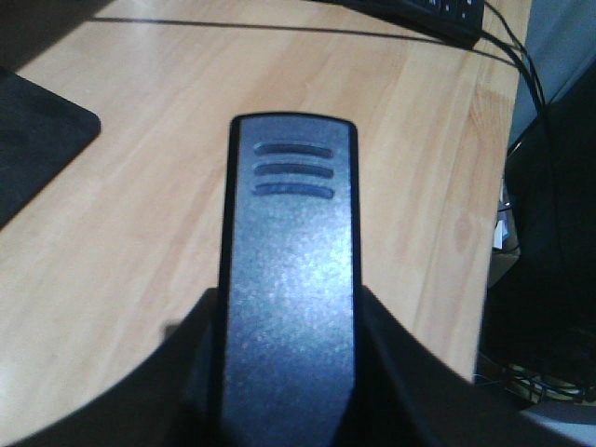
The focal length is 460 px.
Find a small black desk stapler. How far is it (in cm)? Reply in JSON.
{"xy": [288, 278], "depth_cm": 10.0}
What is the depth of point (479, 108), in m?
0.472
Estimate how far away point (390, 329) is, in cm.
9.3
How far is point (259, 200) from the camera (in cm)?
10.9
